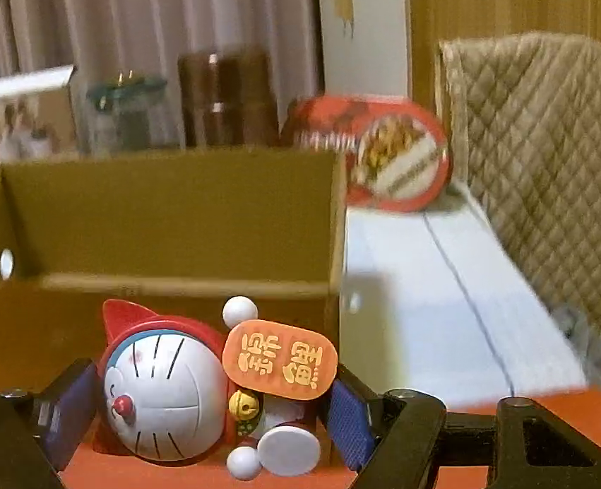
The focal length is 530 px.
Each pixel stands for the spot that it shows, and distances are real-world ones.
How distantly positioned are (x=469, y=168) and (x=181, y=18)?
102.8cm

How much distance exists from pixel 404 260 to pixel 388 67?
38.8 cm

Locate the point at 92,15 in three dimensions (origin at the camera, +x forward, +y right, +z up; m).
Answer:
(1.325, -0.576, 0.662)

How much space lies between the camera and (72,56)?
1.346 m

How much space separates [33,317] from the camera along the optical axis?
262 mm

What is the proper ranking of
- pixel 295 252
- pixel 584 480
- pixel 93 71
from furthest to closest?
pixel 93 71, pixel 295 252, pixel 584 480

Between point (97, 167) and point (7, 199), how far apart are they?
112 millimetres

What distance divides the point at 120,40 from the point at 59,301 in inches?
53.68

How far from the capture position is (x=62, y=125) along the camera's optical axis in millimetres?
556

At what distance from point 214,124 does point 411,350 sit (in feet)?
1.096

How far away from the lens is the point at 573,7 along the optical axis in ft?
2.127

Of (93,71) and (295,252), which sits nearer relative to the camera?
(295,252)

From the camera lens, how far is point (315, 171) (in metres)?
0.431

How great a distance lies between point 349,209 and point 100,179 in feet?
0.965

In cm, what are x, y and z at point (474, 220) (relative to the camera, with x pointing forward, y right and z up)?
(59.0, 20.4, 2.7)

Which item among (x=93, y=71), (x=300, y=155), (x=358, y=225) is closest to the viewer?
(x=300, y=155)

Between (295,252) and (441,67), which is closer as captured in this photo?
(295,252)

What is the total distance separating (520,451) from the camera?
0.239 ft

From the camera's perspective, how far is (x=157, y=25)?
4.407 feet

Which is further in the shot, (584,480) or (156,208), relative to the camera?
(156,208)

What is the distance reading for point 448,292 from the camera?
469mm

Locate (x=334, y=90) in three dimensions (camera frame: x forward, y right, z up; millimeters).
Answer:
(1302, 93, 387)

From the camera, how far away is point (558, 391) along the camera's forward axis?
34.6 cm
